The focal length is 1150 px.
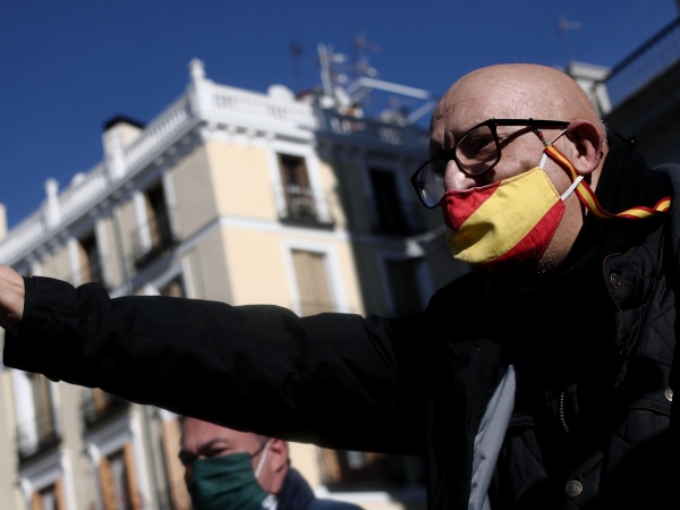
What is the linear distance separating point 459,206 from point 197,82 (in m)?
21.4

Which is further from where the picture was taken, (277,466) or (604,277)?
(277,466)

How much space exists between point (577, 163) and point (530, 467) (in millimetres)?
749

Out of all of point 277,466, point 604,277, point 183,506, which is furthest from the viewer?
point 183,506

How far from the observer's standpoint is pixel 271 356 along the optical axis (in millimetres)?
2860

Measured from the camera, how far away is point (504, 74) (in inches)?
114

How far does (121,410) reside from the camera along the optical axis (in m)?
24.0

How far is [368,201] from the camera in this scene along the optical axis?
25395 mm

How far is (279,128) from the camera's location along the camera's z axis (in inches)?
958

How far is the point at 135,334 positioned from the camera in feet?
8.79

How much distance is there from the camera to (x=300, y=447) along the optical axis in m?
21.8

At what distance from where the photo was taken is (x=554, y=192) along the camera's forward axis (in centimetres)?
276

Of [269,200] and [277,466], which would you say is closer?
[277,466]

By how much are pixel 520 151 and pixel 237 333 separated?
0.83 metres

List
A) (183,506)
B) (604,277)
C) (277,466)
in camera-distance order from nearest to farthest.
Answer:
(604,277) < (277,466) < (183,506)

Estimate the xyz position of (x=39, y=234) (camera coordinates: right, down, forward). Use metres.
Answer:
(-7.20, -0.50, 27.58)

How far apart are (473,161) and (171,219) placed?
70.5 ft

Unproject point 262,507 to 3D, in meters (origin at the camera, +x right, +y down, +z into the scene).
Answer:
(-0.38, 1.23, 5.63)

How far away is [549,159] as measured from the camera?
9.21 ft

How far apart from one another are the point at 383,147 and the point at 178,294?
608 centimetres

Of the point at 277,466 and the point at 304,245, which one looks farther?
the point at 304,245

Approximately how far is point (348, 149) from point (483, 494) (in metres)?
23.1

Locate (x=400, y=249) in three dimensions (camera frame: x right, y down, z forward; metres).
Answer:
(1.33, -0.11, 25.41)
